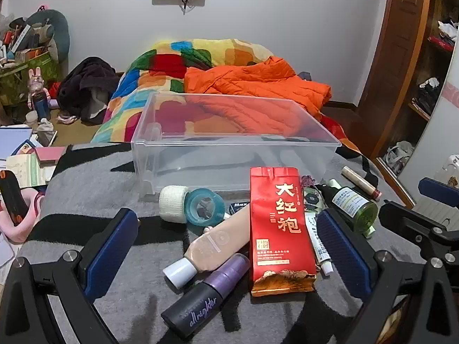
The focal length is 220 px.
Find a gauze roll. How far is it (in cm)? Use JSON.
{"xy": [173, 199], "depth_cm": 20.0}
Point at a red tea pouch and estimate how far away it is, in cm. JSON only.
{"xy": [280, 231], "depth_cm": 18.2}
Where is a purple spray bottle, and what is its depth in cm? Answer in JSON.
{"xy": [207, 297], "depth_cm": 12.9}
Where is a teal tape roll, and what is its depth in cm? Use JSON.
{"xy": [205, 206], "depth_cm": 23.0}
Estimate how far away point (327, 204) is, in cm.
26.5
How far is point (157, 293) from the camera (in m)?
0.146
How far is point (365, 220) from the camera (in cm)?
19.8
